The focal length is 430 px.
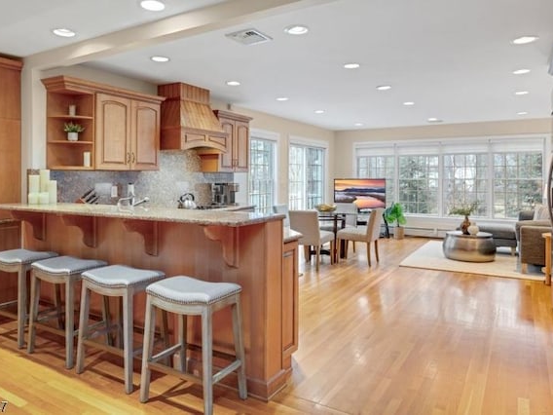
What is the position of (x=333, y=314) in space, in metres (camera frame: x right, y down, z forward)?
(0.55, 1.03, 4.17)

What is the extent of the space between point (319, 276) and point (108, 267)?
338 cm

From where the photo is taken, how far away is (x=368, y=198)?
9863 mm

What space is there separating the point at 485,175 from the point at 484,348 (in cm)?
684

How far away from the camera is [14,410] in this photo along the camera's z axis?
7.79 feet

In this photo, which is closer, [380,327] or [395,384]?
[395,384]

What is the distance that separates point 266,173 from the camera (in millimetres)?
7947

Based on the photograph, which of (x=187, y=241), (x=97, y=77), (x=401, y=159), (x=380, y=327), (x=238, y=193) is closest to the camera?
(x=187, y=241)

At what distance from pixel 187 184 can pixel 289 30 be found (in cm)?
310

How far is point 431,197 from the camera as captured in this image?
9.89 m

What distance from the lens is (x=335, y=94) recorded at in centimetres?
616

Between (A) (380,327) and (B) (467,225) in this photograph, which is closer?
(A) (380,327)

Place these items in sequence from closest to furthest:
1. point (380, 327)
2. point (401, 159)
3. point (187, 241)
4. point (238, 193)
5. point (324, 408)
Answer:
point (324, 408)
point (187, 241)
point (380, 327)
point (238, 193)
point (401, 159)

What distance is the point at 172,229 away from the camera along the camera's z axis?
3013 mm

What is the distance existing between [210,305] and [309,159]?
7.62 meters

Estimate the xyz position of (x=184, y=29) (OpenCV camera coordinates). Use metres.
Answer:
(-0.65, -1.25, 3.03)

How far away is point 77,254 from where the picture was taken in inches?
142

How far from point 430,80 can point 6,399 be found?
5.19m

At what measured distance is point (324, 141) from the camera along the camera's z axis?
1019 centimetres

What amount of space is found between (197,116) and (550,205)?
396 cm

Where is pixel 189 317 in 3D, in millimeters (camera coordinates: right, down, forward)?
(-590, 741, 2909)

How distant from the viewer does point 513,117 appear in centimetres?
850

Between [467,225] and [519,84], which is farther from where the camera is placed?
[467,225]
